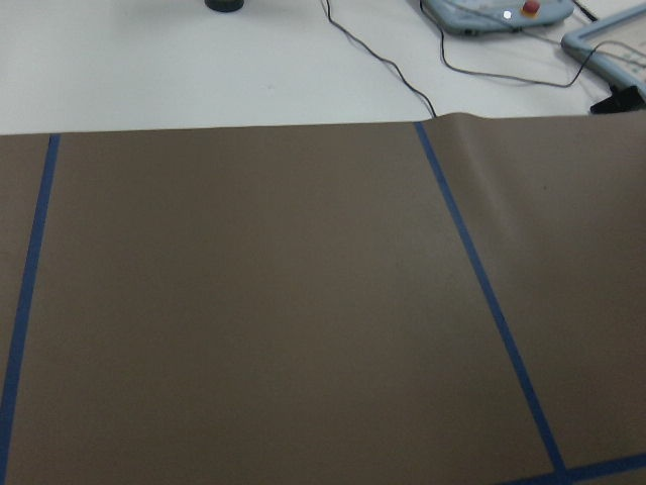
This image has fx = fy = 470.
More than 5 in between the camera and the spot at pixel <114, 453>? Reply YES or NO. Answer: YES
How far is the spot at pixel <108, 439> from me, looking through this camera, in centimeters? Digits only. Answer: 33.4
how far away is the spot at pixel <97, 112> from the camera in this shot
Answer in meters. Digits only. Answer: 0.638
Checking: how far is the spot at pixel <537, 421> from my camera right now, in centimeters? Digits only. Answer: 37.9
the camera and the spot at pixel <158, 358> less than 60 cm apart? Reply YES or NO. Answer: YES
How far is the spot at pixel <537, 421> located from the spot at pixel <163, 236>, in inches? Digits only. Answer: 14.1
